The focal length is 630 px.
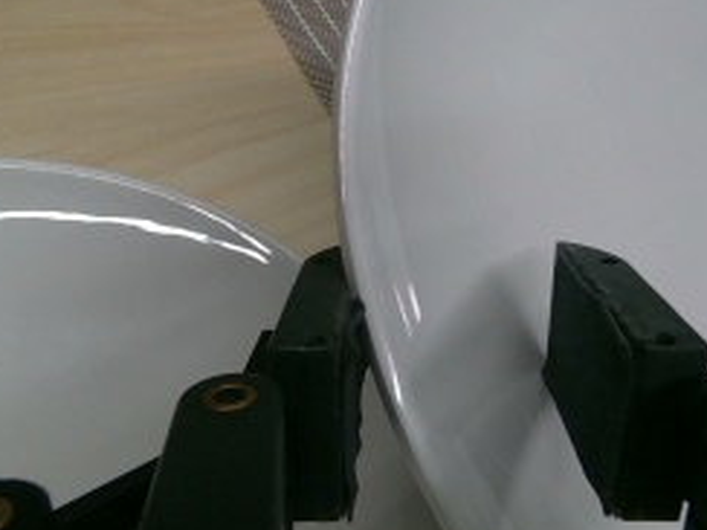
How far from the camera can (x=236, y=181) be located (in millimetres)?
208

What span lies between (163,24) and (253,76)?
3.6 cm

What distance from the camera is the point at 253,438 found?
0.209 ft

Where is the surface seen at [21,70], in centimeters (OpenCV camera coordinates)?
(-10.1, -6.0, 20.0)

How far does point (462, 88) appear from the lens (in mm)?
111

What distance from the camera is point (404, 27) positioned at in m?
0.10

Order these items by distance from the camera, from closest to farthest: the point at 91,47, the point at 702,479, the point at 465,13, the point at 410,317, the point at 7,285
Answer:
the point at 702,479 → the point at 410,317 → the point at 465,13 → the point at 7,285 → the point at 91,47

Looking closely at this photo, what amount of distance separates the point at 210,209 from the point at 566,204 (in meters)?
0.09

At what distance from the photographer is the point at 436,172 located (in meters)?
0.10

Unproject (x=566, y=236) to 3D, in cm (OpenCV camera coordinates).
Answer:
(4.2, -0.6, 12.2)

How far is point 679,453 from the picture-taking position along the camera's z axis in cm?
7.0

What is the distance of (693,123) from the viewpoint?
6.15 inches

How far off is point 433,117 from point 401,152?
1.1cm

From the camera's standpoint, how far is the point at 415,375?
0.09 meters

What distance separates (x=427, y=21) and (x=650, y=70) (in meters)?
0.08

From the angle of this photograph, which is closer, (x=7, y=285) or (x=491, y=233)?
(x=491, y=233)

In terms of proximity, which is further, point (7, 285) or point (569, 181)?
point (7, 285)
